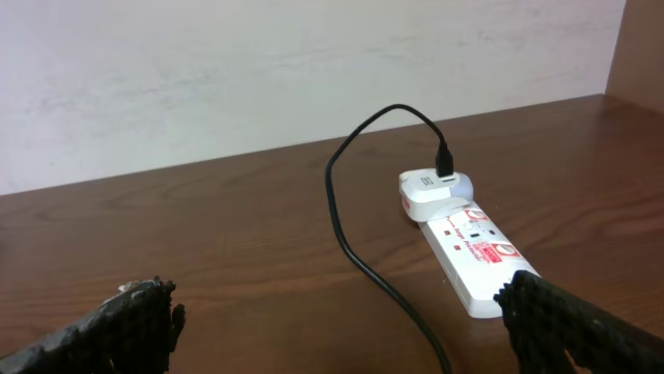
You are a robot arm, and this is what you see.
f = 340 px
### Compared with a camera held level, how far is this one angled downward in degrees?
31

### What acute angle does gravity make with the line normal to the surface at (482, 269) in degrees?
1

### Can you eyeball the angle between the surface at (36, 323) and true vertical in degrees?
90

